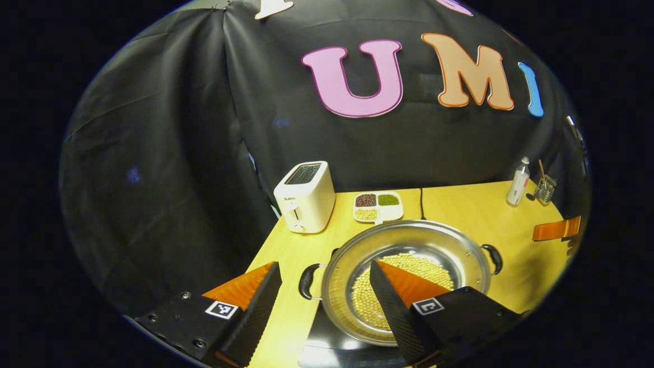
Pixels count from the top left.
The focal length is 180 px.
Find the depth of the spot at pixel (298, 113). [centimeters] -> I'd estimate 55.2 cm.
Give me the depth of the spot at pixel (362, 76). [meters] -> 0.432 m from the camera.
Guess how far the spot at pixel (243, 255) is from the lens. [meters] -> About 0.645 m from the camera.
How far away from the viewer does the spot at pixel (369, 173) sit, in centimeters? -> It's roughly 63.3 cm from the lens.
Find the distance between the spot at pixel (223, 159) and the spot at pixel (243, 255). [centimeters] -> 45.4 cm
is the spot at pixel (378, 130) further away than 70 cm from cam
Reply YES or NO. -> NO
